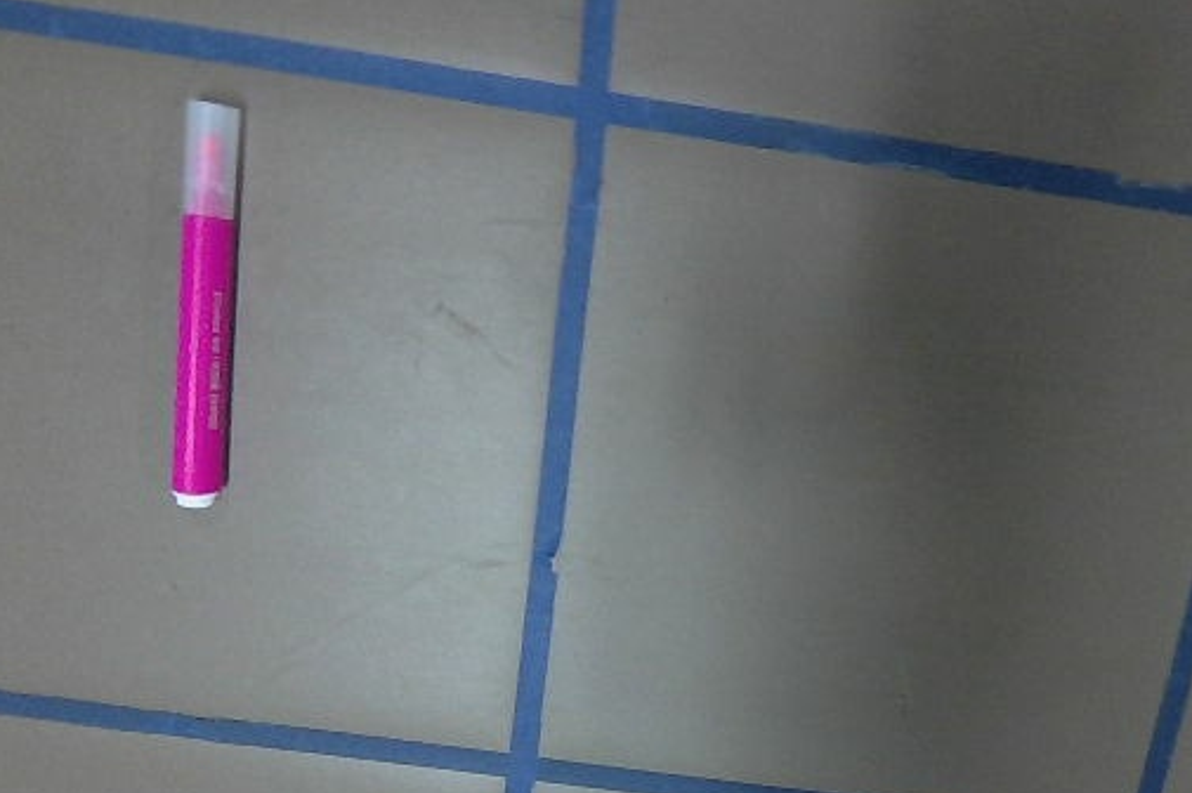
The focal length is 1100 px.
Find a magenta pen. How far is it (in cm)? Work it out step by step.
Pixel: (211, 187)
Opposite edges: (198, 506), (214, 103)
Apparent span = √((214 - 198)² + (506 - 103)²) = 403 px
Real span ≈ 13.6 cm
Depth = focal length · real span / apparent span = 1100 · 13.6 / 403 = 37.1 cm
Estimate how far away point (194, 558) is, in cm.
39.8
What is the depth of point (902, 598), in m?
0.413
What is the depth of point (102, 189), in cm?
36.0
